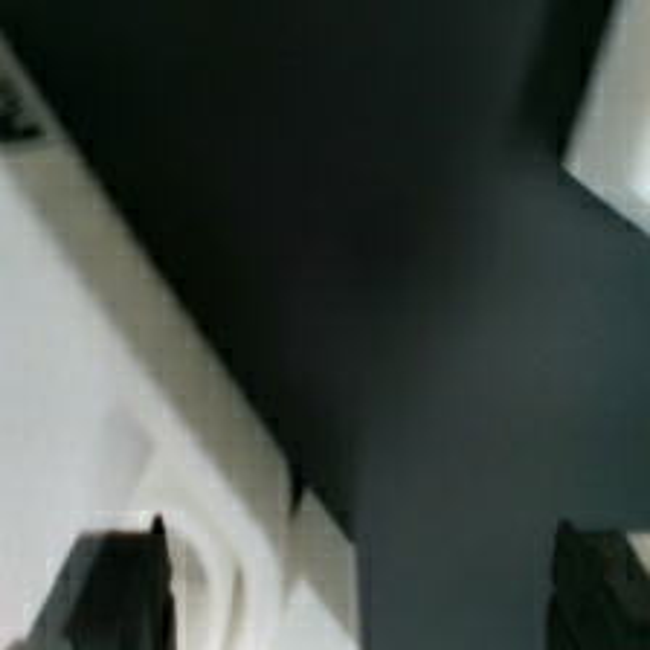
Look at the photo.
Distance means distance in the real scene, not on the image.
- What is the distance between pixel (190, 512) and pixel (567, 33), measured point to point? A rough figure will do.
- 5 in.
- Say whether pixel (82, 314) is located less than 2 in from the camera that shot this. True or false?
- False.
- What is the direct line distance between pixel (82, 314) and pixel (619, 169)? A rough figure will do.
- 5 in.
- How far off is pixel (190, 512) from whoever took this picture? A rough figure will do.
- 5 in.
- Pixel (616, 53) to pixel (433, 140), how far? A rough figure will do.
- 2 in.
